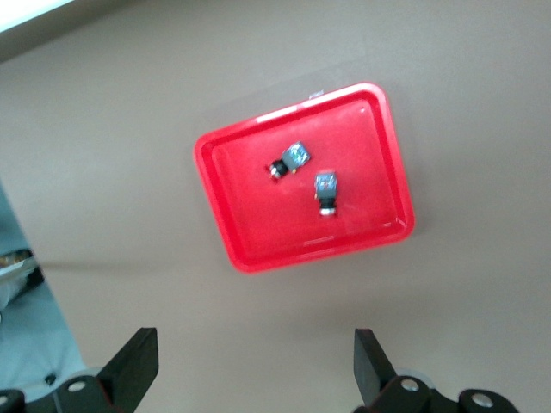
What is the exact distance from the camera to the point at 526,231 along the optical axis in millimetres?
553

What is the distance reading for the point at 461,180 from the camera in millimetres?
549

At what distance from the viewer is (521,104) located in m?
0.51

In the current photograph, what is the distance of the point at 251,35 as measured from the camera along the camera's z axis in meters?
0.54

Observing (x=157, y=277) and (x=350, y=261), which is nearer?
(x=350, y=261)

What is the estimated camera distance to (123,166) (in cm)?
64.7

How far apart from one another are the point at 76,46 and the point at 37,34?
0.212ft

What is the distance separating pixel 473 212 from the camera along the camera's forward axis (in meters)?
0.56

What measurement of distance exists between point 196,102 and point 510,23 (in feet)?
1.64

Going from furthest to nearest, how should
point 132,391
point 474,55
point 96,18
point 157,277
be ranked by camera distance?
point 157,277
point 96,18
point 474,55
point 132,391

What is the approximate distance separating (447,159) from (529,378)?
1.449ft

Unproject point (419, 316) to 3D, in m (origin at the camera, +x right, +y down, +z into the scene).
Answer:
(0.265, 0.199, 0.622)

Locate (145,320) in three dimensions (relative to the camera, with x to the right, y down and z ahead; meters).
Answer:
(-0.294, 0.245, 0.737)

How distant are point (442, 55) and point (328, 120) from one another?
7.70 inches

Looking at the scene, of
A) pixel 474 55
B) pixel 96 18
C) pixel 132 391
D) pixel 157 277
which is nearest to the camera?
pixel 132 391

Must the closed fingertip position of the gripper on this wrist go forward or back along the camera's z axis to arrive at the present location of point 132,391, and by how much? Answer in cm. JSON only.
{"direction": "back", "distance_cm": 4.0}

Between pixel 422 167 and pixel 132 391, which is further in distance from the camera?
pixel 422 167

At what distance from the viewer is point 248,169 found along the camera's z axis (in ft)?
1.97

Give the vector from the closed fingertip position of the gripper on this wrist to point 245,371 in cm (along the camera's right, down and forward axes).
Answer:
(-6.0, 29.0, 56.2)

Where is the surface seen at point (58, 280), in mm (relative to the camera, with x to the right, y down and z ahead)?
(-498, 161, 751)

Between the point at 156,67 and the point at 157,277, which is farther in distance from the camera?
the point at 157,277

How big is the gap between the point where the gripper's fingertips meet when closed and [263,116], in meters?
0.44

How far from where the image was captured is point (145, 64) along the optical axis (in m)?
0.58

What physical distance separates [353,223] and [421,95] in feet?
0.78

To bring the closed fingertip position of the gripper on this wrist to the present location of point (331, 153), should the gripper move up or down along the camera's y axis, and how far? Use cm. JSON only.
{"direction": "up", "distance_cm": 15.9}

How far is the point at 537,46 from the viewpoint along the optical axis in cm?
48.2

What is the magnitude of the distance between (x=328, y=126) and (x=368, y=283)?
29.7cm
